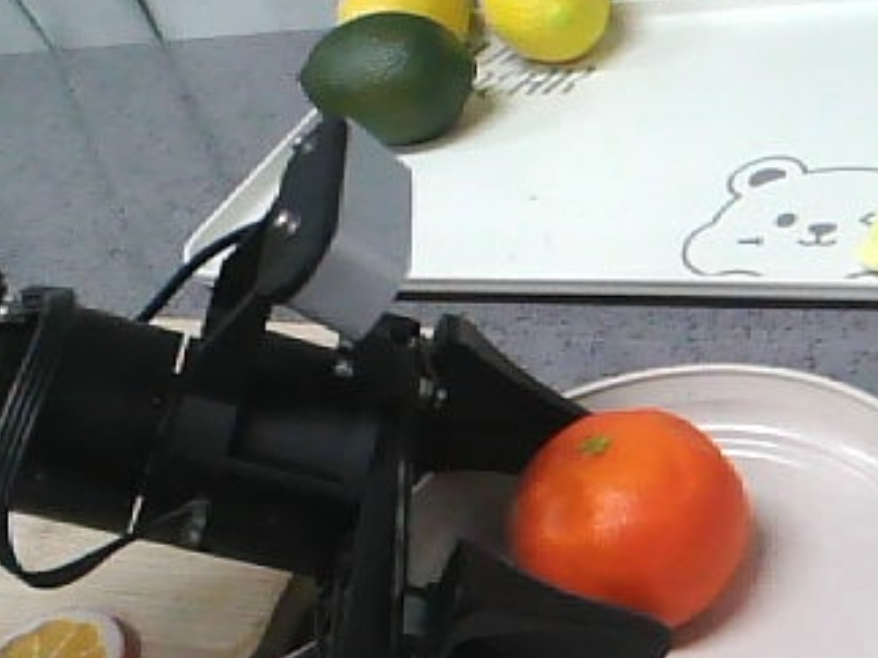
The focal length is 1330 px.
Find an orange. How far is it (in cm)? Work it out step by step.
Pixel: (632, 507)
Edges: (525, 470), (747, 544)
Apparent size = sqrt((747 - 525)^2 + (544 - 470)^2) = 234 px
Actual size: about 6.8 cm
Distance = focal length * actual size / apparent size = 1330 * 6.8 / 234 = 38.6 cm
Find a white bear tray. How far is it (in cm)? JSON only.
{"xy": [716, 155], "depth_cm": 61.3}
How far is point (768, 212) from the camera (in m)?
0.564
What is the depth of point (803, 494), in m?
0.426
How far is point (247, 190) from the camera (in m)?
0.670
